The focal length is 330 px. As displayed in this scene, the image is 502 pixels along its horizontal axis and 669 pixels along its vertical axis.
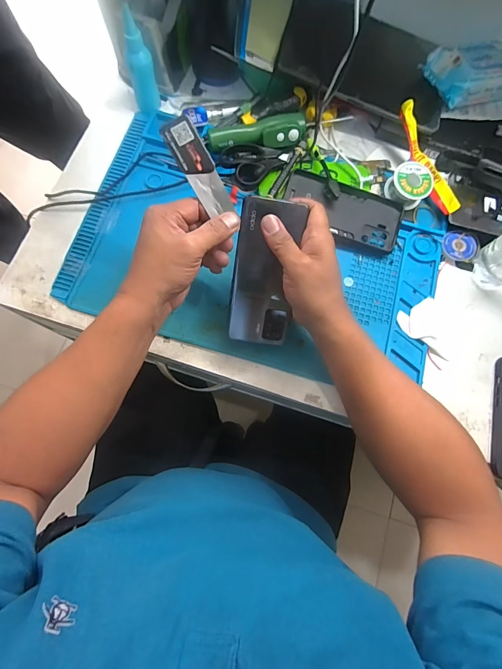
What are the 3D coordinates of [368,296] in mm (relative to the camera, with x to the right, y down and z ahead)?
(156, -51, 439)

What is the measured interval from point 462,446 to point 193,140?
39.8 centimetres

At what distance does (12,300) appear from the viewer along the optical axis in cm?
41.9

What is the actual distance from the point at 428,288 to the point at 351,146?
24.5 centimetres

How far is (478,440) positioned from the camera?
398mm

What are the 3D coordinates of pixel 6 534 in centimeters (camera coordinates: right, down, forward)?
(-18.6, 15.3, 25.1)

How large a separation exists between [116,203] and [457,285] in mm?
481

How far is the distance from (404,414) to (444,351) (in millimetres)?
153

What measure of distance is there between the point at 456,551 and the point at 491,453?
16.4 cm

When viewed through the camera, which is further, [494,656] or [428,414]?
[428,414]

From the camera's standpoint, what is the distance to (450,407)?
0.408 metres

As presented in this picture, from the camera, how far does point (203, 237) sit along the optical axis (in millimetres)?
319

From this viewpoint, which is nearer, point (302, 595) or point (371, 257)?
point (302, 595)

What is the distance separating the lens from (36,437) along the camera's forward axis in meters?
0.306

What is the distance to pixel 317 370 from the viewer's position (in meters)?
0.411

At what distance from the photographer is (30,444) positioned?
304 mm

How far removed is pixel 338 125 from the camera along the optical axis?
1.643 ft

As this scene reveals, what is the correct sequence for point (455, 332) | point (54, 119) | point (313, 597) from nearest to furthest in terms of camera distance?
point (313, 597), point (455, 332), point (54, 119)

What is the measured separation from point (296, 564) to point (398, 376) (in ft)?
0.667

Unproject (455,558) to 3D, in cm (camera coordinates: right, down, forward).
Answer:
(16.8, 18.5, 27.1)

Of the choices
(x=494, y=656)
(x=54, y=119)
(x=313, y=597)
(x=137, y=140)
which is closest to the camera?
(x=494, y=656)

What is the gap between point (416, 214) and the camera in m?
0.469

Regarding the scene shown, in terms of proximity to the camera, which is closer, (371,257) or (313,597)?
(313,597)
